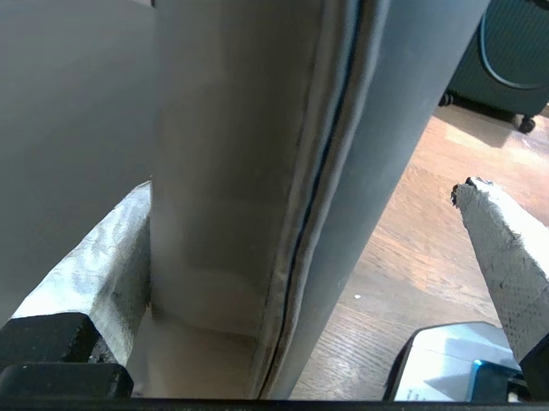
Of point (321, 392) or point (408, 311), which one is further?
point (408, 311)

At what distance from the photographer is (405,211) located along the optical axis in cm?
111.1

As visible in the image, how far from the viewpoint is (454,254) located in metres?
1.003

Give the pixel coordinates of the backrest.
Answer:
[236, 172]

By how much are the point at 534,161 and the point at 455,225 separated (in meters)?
0.541

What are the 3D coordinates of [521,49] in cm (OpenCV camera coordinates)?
(87.3, -55.0, 128.2)

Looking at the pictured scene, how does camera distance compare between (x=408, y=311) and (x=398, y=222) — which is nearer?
(x=408, y=311)

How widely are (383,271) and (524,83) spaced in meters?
0.966

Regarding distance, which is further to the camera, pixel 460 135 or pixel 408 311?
pixel 460 135

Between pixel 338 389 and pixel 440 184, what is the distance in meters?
0.749

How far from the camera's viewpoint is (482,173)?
1245 millimetres

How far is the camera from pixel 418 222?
3.537 ft

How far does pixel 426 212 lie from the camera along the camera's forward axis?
110.4 centimetres

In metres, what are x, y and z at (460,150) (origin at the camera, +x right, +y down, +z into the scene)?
(0.671, -0.199, 1.319)

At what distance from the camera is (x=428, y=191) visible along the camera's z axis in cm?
116.5

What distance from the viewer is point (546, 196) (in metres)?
1.201

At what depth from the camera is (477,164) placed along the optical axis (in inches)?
50.28

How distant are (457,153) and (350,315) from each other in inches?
30.79
